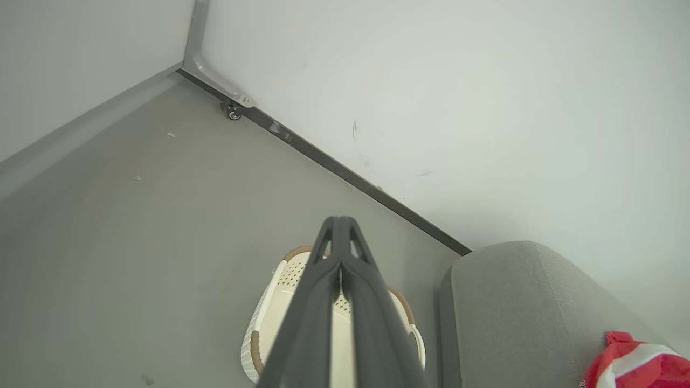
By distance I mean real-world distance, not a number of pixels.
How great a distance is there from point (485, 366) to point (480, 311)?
0.402 feet

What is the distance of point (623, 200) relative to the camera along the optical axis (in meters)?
0.747

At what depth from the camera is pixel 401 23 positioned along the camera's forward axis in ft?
1.957

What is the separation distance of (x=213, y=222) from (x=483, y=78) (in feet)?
2.423

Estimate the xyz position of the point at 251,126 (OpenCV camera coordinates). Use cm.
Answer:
(-29.8, -25.6, 81.3)

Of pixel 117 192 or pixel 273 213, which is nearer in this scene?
pixel 117 192

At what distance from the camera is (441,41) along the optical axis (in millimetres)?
602

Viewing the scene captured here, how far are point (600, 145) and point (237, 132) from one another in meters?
1.014

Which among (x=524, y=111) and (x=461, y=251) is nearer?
(x=524, y=111)

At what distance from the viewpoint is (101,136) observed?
54.1cm

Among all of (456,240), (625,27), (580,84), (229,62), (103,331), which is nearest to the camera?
(103,331)

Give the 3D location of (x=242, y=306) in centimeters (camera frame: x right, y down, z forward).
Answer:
(-20.9, 20.0, 52.3)

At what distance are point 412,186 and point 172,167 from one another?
70.2 centimetres

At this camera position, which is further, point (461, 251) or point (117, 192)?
point (461, 251)

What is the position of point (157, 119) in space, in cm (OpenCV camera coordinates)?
(-48.1, -22.7, 64.3)

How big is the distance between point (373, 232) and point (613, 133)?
2.296 ft

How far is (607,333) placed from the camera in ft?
1.591

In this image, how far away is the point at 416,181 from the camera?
87.8 centimetres

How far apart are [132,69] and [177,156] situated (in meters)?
0.202

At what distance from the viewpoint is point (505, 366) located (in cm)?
50.1

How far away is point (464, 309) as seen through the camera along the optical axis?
25.83 inches

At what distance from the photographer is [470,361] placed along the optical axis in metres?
0.569

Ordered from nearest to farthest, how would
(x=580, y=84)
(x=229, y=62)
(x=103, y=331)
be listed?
(x=103, y=331), (x=580, y=84), (x=229, y=62)
